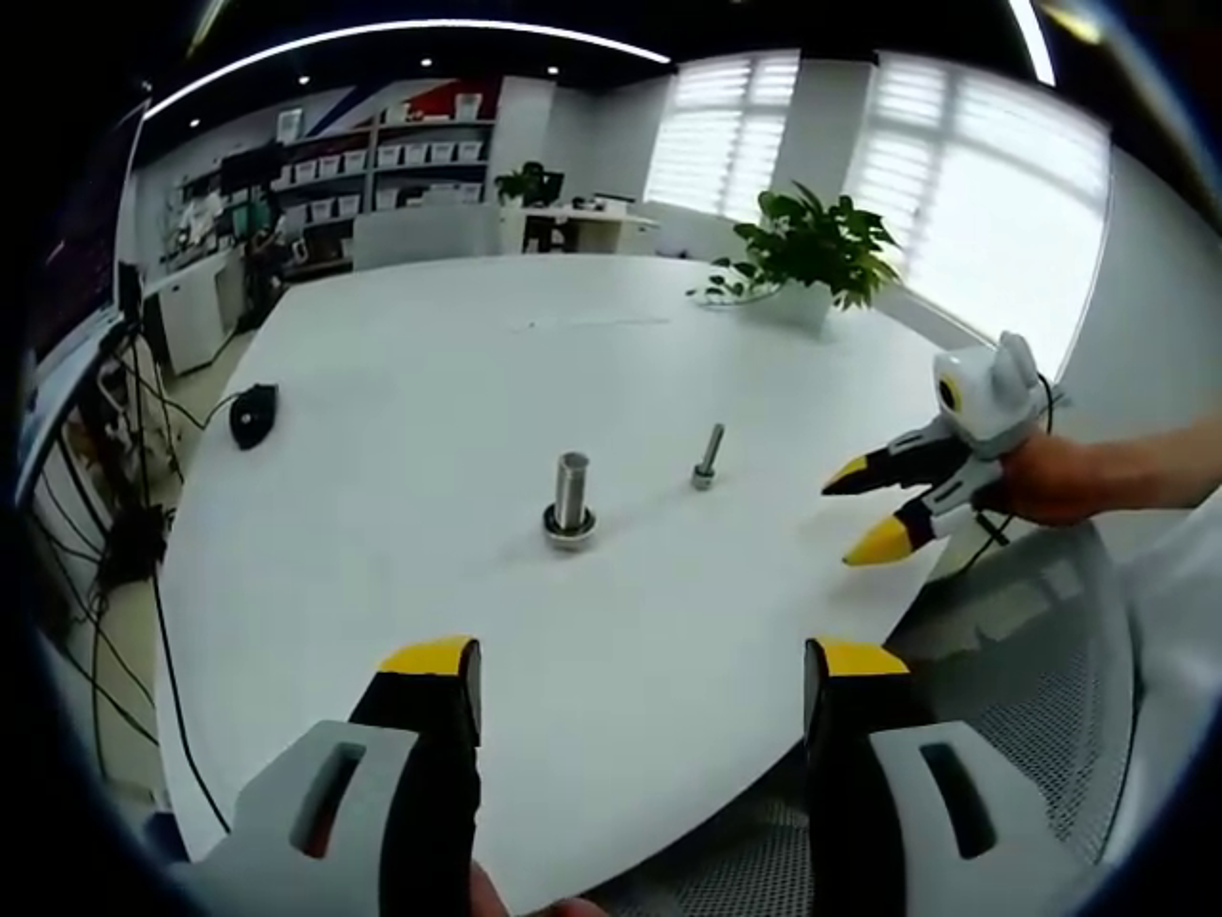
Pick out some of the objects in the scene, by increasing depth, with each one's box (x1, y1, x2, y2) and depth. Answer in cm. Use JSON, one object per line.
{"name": "large metal bolt", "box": [542, 453, 596, 550], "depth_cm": 26.4}
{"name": "white desk", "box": [162, 254, 939, 913], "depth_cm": 33.7}
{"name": "small metal bolt", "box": [691, 422, 726, 491], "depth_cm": 34.3}
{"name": "green potted plant", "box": [703, 181, 897, 332], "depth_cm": 79.1}
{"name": "gray mesh chair", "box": [353, 204, 500, 271], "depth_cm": 82.7}
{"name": "green potted plant", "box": [495, 160, 544, 206], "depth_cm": 244.3}
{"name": "white storage bin", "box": [430, 141, 456, 162], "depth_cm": 282.6}
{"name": "white desk", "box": [500, 206, 659, 254], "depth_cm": 290.9}

